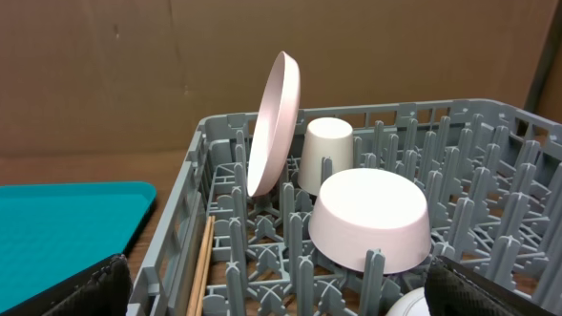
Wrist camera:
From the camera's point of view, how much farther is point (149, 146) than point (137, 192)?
approximately 6.3 inches

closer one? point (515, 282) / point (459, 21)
point (515, 282)

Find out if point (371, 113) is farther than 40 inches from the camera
nope

